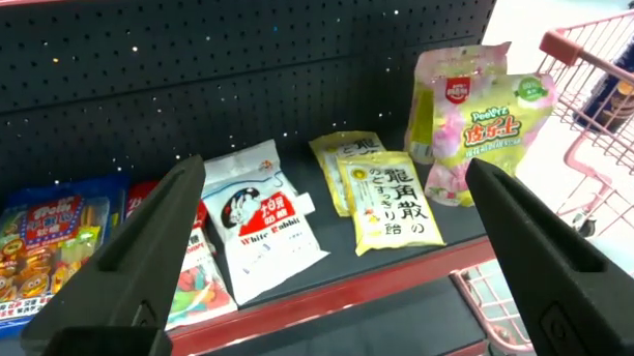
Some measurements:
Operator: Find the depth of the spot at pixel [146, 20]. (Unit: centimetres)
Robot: 43.8 cm
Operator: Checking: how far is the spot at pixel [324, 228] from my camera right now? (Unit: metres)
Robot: 0.512 m
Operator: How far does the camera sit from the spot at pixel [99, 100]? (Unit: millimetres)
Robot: 480 mm
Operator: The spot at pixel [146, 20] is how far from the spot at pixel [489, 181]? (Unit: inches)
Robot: 18.6 in
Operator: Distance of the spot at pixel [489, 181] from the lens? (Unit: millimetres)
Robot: 116 mm
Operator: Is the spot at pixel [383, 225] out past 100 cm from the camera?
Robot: nope
